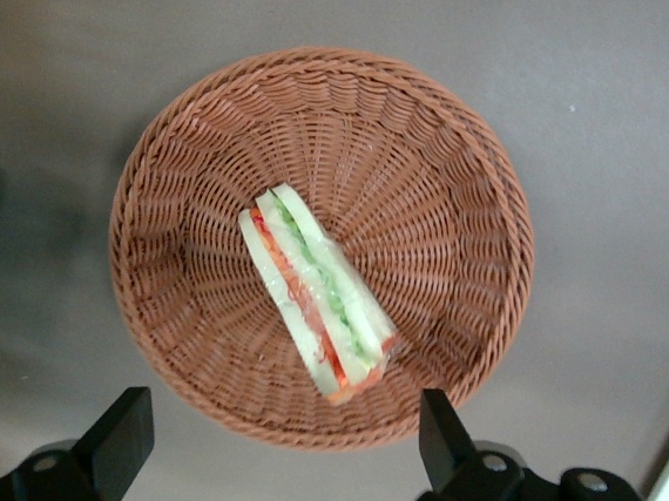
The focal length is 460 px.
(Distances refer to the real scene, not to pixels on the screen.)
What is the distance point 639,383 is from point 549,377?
0.07 m

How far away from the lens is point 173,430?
1.379 feet

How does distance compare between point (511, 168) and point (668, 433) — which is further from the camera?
point (668, 433)

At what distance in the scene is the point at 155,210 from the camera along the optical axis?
0.33 metres

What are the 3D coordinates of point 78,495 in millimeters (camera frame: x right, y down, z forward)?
(-50, 48, 87)

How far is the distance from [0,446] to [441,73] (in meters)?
0.52

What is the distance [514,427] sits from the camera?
0.41 meters

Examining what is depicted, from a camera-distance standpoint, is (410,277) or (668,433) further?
(668,433)

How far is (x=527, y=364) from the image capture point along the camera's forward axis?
389 mm

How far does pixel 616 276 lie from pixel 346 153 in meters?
0.24

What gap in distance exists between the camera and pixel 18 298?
0.39 metres

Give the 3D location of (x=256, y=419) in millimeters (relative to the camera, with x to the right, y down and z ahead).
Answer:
(-62, 133, 357)

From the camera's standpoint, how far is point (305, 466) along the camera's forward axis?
427 millimetres

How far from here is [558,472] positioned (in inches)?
16.51

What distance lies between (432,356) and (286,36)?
0.862 ft

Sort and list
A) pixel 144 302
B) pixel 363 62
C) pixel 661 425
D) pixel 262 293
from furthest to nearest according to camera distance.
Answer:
pixel 661 425, pixel 262 293, pixel 144 302, pixel 363 62

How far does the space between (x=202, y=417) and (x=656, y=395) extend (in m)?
0.40

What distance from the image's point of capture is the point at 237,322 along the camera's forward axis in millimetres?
371

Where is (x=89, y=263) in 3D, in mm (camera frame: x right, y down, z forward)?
(-206, 11, 376)

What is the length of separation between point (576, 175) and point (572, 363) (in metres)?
0.16

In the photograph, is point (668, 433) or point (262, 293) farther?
point (668, 433)

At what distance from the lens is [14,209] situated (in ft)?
1.20

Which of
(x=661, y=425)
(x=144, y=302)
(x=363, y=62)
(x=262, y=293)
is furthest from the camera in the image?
(x=661, y=425)
